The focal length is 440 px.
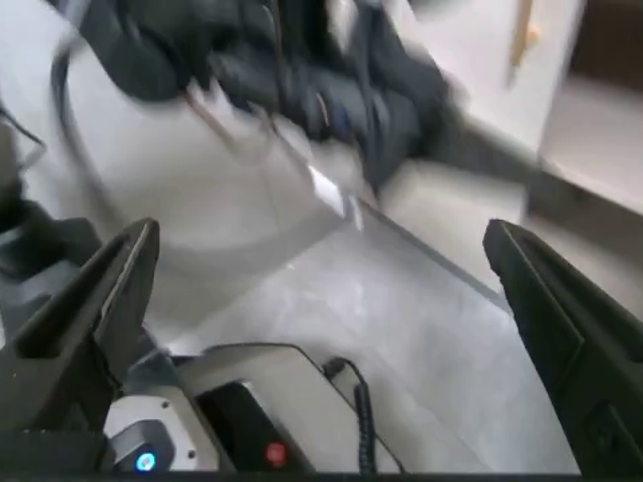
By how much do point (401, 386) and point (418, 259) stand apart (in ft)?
0.99

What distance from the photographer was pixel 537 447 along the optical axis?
2.450 ft

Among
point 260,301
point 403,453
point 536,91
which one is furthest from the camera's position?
point 260,301

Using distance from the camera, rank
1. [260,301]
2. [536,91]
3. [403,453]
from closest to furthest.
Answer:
[536,91], [403,453], [260,301]

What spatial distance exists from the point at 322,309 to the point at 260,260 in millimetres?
200

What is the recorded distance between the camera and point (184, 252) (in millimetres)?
914

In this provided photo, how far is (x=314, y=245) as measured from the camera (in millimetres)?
1100

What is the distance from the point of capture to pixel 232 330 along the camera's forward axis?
99.4 centimetres

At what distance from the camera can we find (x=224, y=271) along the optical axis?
1013 mm

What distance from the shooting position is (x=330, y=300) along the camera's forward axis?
0.99 metres

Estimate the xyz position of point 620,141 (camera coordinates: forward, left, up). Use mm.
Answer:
(608, -396, 133)

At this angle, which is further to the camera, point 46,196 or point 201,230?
point 201,230

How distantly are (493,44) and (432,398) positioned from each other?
0.60m

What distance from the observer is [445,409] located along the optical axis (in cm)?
80.9

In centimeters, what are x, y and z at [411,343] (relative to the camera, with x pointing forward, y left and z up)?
(89.8, -18.1, -20.5)

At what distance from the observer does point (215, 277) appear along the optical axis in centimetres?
100.9

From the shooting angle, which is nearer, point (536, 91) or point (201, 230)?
point (536, 91)

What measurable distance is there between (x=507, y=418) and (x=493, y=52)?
1.956 feet

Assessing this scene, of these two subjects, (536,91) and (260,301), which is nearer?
(536,91)

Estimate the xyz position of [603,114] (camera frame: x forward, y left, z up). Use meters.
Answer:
(0.649, -0.400, 0.180)

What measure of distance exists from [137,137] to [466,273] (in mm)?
703

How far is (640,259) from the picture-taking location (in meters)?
0.78

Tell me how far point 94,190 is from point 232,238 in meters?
0.32
